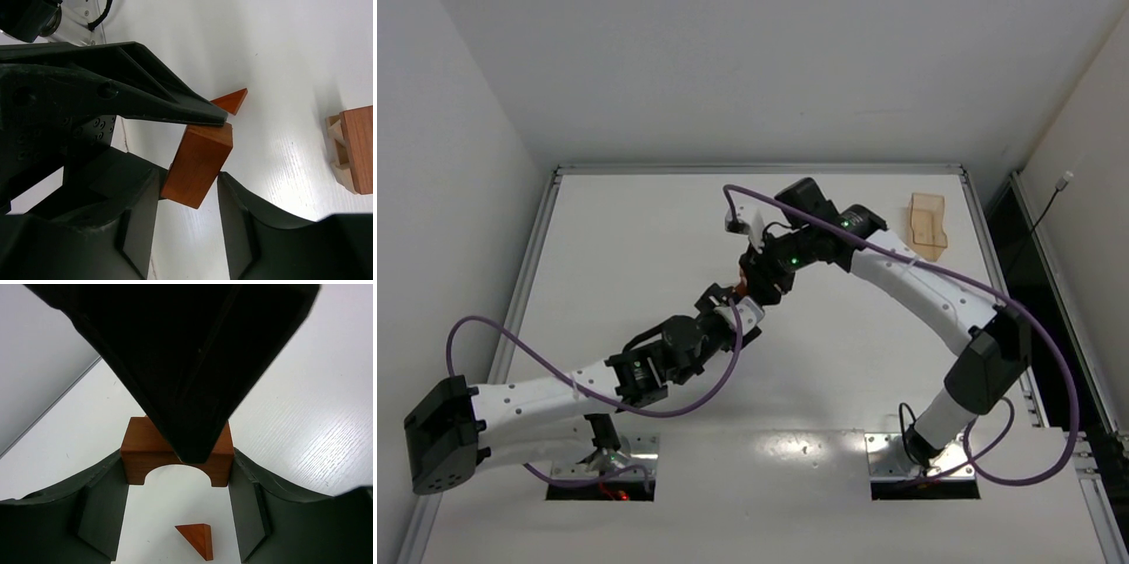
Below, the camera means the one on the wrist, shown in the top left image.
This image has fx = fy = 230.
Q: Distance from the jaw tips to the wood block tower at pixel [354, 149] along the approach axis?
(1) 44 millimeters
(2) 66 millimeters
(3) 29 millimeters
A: 2
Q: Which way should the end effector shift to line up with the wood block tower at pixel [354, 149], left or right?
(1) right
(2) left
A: 1
